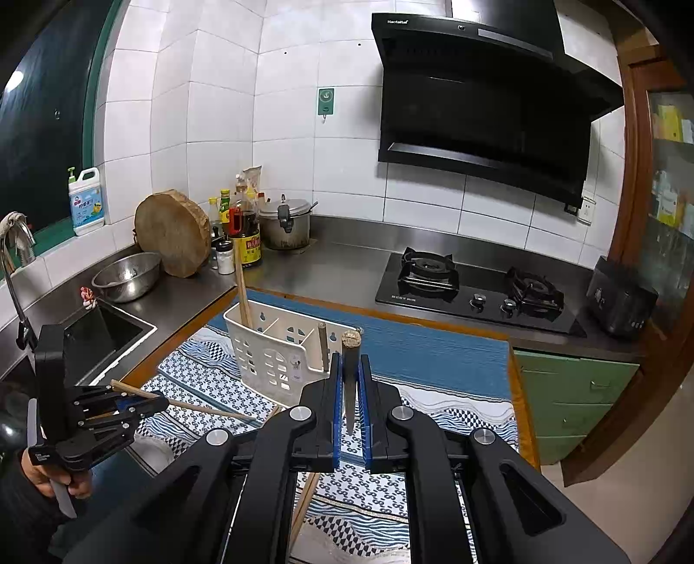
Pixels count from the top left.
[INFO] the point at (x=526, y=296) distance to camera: 790mm
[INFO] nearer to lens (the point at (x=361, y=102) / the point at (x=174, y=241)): the point at (x=174, y=241)
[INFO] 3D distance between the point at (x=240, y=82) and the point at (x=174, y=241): 776mm
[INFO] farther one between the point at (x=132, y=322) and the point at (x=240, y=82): the point at (x=240, y=82)
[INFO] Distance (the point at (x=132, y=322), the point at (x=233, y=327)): 488mm
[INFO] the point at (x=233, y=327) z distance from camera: 360mm
